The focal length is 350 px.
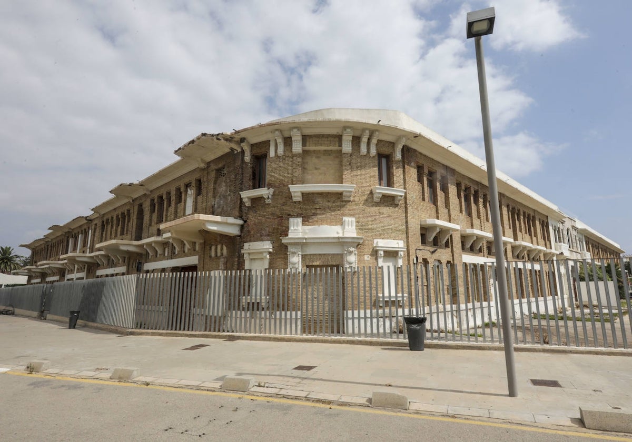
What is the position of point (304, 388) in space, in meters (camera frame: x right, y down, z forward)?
(-0.19, 2.81, 5.84)

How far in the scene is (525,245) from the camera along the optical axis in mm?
24594

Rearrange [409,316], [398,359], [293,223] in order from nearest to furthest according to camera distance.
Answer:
1. [398,359]
2. [409,316]
3. [293,223]

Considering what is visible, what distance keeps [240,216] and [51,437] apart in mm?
11682

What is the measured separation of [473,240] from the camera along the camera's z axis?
19250mm

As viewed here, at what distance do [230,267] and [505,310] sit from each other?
12057mm

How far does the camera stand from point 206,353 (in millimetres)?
9328

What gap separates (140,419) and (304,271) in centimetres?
906

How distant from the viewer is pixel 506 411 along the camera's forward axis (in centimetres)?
466

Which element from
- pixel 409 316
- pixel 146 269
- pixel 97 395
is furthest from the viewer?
pixel 146 269

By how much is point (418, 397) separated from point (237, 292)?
316 inches

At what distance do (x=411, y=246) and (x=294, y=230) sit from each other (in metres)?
5.04

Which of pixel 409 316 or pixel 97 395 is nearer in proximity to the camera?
pixel 97 395

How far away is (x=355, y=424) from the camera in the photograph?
4344mm

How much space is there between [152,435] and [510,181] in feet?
88.0

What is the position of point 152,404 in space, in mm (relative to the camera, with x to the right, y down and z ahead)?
(-2422, 2726, 5148)

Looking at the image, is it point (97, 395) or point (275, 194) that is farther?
point (275, 194)

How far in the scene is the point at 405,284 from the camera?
46.6 feet

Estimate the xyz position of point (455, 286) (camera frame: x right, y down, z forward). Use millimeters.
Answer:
(6888, 3242, 17188)

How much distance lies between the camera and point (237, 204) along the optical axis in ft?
51.0

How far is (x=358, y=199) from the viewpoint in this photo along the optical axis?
1416cm

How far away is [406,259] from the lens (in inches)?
571

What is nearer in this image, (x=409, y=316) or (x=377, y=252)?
(x=409, y=316)
